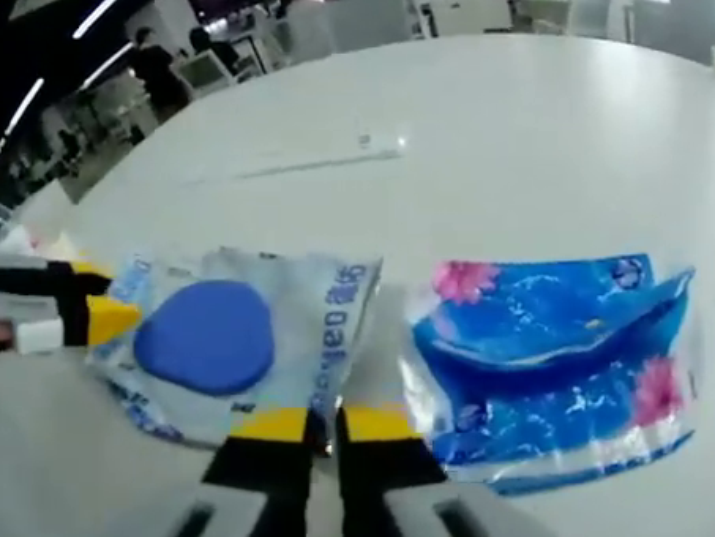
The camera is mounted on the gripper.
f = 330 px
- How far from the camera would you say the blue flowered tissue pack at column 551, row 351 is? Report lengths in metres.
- roughly 0.105 metres
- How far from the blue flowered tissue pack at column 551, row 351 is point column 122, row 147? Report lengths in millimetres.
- roughly 5399 millimetres
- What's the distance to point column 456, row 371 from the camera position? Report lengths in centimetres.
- roughly 11.4 centimetres
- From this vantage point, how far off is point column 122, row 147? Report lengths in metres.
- roughly 3.766 metres
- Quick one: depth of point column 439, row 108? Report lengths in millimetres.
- roughly 333 millimetres
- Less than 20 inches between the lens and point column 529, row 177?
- yes
